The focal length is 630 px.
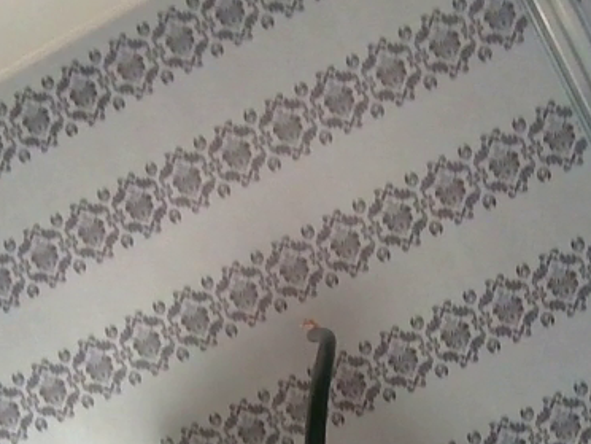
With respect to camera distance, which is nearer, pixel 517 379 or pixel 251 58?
pixel 517 379

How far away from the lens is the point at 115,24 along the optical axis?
68.4 centimetres

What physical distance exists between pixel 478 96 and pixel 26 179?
0.485 metres

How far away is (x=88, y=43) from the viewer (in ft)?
2.251

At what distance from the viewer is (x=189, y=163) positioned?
67.0 centimetres

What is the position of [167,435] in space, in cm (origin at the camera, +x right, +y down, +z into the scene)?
(-13.8, 23.0, 65.9)

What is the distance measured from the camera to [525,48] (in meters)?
0.639

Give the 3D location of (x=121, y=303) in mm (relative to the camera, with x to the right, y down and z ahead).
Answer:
(-187, 88, 670)

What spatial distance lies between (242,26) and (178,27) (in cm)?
6.7

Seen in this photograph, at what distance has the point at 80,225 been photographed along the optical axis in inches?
26.70

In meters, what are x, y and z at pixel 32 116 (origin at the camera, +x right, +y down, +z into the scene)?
(-0.283, -0.112, 0.688)

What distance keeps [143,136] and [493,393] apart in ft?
1.491

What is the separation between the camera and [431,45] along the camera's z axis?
65.0 centimetres

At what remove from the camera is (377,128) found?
2.140 feet

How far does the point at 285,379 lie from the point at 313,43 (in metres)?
0.350

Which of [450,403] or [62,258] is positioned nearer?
[450,403]

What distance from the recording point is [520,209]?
24.94 inches

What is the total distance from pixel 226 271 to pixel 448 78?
302 mm

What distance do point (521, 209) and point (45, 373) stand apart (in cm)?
53.5

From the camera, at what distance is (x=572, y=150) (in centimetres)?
63.0
